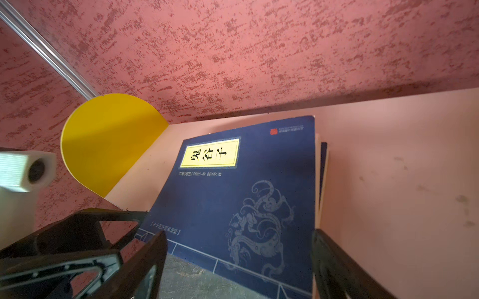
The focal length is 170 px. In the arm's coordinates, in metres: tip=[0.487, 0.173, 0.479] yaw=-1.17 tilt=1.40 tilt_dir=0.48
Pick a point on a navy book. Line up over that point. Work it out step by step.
Navy book: at (233, 210)
Where the gripper would land: (259, 265)
Gap right in the image ≈ -0.017 m
Gap up in the image ≈ 0.040 m
Image right, in the arm's axes = (cos(yaw), sin(yaw)) = (cos(-1.17), sin(-1.17)) = (0.390, -0.921)
Image up, in the arm's axes = (-sin(yaw), cos(yaw)) = (0.921, 0.390)
Move = gap right * image right + gap up * image up = -0.017 * (0.390, -0.921) + 0.040 * (0.921, 0.390) = (0.030, 0.031) m
Target = tip + move = (0.487, 0.173) + (0.030, 0.031) = (0.517, 0.204) m
Distance to move = sqrt(0.030^2 + 0.031^2) = 0.043 m
Lined up before moving (within 0.02 m)? 0.043 >= 0.02, so no
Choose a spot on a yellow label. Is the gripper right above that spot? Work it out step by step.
Yellow label: at (217, 154)
Where the gripper would land: (259, 265)
Gap right in the image ≈ -0.034 m
Gap up in the image ≈ 0.107 m
Image right, in the arm's axes = (cos(yaw), sin(yaw)) = (cos(-1.17), sin(-1.17)) = (0.390, -0.921)
Image up, in the arm's axes = (-sin(yaw), cos(yaw)) = (0.921, 0.390)
Move = gap right * image right + gap up * image up = -0.034 * (0.390, -0.921) + 0.107 * (0.921, 0.390) = (0.085, 0.073) m
Target = tip + move = (0.487, 0.173) + (0.085, 0.073) = (0.572, 0.246) m
Distance to move = sqrt(0.085^2 + 0.073^2) = 0.112 m
Lined up (within 0.02 m)? 0.112 >= 0.02, so no
